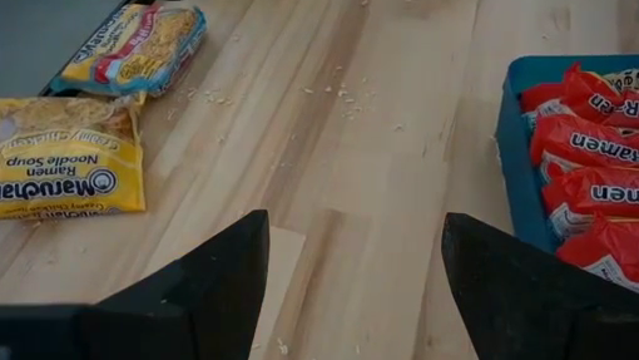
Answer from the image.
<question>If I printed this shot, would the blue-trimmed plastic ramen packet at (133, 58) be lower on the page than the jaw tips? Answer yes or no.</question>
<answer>No</answer>
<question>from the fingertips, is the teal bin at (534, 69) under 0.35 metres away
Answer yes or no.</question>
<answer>Yes</answer>
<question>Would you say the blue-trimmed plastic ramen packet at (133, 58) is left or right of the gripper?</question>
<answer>Left</answer>
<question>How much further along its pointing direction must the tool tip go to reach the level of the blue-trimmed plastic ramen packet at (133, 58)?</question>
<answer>Around 310 millimetres</answer>
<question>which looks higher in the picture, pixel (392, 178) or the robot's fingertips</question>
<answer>Pixel (392, 178)</answer>
